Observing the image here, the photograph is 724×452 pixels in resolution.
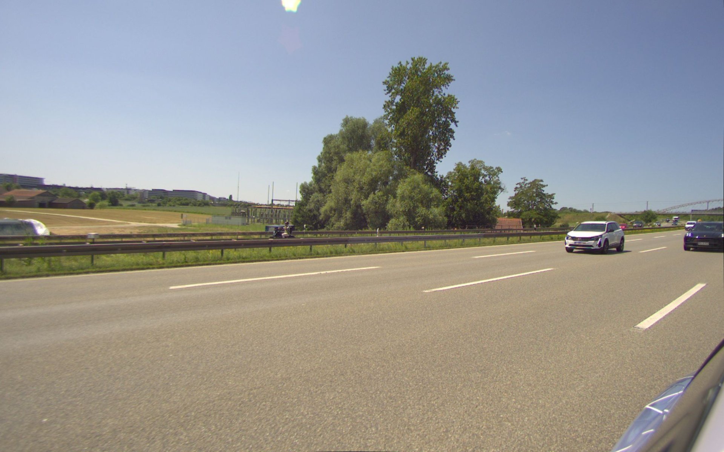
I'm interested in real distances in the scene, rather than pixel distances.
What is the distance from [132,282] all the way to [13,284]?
2.55 m

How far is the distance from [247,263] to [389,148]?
53617 millimetres

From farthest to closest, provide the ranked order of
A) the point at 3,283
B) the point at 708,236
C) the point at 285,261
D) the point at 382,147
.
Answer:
the point at 382,147
the point at 708,236
the point at 285,261
the point at 3,283

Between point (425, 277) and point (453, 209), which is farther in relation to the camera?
point (453, 209)

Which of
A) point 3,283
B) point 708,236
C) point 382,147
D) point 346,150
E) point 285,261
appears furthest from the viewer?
point 382,147

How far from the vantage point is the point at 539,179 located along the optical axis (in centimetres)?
7501

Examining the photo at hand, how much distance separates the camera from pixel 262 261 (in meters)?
13.9

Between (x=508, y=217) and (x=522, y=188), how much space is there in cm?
848

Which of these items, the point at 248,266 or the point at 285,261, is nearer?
the point at 248,266

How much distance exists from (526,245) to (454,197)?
44.1 metres

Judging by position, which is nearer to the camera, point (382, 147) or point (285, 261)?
point (285, 261)

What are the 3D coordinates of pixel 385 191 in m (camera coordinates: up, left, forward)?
(4.16, -4.16, 54.20)

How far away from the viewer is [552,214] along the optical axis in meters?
73.4

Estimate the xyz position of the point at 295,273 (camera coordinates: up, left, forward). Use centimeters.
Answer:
(-143, 177, 1083)

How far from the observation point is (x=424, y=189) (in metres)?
52.2

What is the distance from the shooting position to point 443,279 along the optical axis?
987 centimetres

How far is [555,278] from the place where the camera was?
10.1m

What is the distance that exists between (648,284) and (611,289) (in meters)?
1.56

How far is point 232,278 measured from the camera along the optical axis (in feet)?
32.3

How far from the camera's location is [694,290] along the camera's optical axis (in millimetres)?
8322

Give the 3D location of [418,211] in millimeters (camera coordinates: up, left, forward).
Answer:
(1249, -8061, 49410)

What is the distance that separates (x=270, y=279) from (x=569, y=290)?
7.00 metres

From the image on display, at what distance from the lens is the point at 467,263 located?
13732 mm
